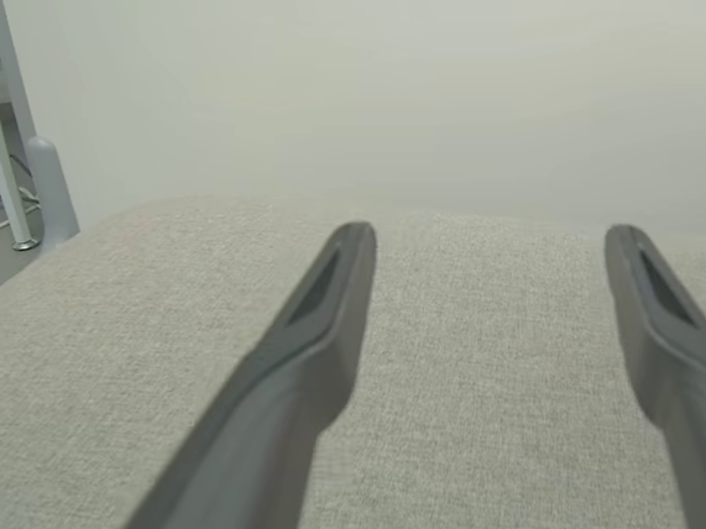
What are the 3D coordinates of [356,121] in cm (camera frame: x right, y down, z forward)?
(0.3, -17.3, 74.5)

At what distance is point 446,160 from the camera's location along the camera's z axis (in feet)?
2.40

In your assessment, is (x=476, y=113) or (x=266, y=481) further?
(x=476, y=113)

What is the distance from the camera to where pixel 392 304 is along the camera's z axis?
0.35 m

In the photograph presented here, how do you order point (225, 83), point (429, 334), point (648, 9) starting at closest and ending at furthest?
1. point (429, 334)
2. point (648, 9)
3. point (225, 83)

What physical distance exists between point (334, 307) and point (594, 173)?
66.1 centimetres

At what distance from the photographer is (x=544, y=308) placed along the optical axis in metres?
0.33

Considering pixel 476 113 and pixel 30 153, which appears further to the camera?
pixel 30 153

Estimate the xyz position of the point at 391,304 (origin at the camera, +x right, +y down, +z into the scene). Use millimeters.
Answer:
(22, 23, 351)

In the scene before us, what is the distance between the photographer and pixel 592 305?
33.2 cm

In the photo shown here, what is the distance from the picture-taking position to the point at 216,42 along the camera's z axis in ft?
2.46

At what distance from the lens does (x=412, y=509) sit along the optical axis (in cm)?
24.1

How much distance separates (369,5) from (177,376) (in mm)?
489

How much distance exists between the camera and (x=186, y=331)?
35.2 centimetres

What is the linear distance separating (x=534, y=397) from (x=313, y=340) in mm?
220

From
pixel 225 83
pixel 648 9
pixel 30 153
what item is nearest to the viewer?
pixel 648 9

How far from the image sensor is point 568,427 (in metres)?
0.26

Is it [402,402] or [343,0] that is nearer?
[402,402]

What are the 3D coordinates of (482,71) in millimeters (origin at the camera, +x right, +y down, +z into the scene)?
(142, -218, 656)

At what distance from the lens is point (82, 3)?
781 millimetres

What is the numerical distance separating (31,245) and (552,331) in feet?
3.52

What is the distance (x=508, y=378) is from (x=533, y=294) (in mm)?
73

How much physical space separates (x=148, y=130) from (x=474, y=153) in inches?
16.81
